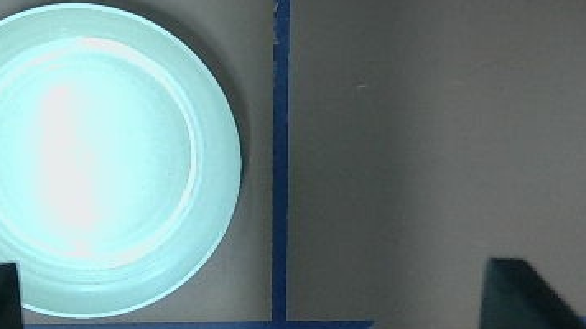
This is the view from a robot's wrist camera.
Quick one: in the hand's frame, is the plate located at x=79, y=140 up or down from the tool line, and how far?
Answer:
Down: 5.5 cm.
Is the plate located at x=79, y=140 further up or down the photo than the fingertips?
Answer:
Up.
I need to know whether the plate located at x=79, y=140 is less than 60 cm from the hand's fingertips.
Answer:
Yes.
